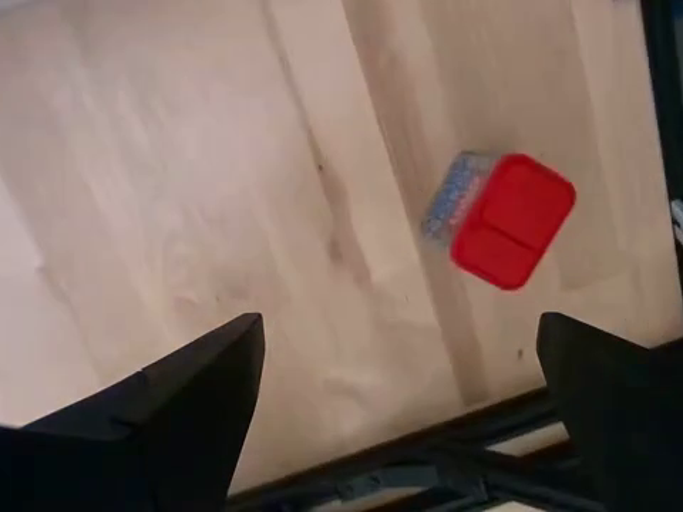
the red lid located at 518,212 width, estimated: 4.4 cm.
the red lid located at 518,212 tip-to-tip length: 6.4 cm.
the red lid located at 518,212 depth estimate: 23.3 cm.
